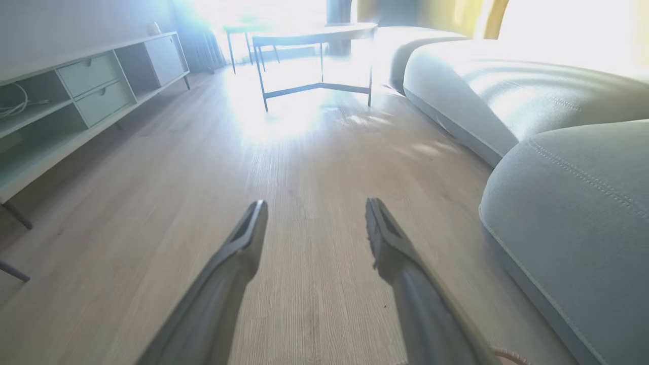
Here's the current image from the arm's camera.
So how far is pixel (140, 150) from the low cabinet seen at (86, 86)? Around 38.0 cm, point to point.
I want to know how far the low cabinet seen at (86, 86) is from the camera. Estimated at 117.4 cm.
how far apart pixel (513, 271) and pixel (303, 163) Roughly 81.0 cm in a straight line.
Taking pixel (383, 189) as the reference, how far behind it is pixel (292, 143) in depth? Estimated 35.9 cm.
What's the distance from my viewpoint to pixel (140, 150)? It's 134.2 cm away.
For this image, is pixel (171, 244) less than 30 cm away from the camera? (yes/no) no
From pixel (292, 143), how far is pixel (383, 189)? About 56.4 cm, straight-line.
Farther one, pixel (303, 163) or pixel (513, 271)? The more distant is pixel (303, 163).
